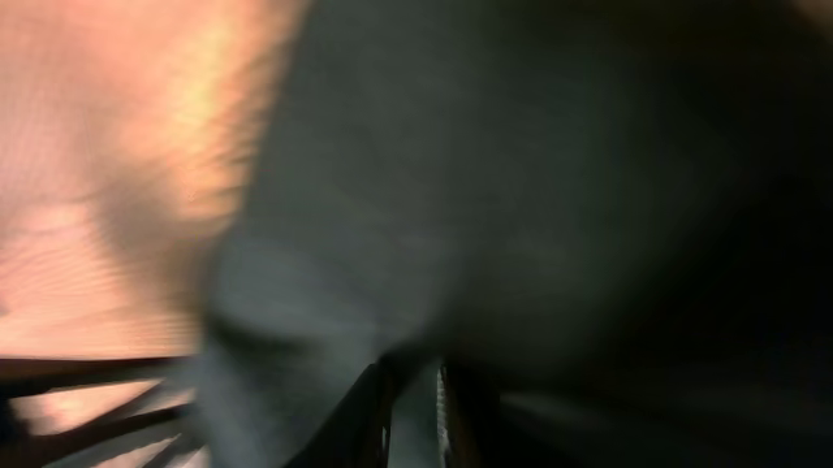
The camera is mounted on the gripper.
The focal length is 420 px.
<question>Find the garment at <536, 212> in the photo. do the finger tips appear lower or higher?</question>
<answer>lower</answer>
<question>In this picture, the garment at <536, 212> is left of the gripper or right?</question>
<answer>right</answer>
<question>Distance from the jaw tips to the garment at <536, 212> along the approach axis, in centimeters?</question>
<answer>2</answer>
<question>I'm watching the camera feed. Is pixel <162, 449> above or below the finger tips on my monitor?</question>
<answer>below</answer>
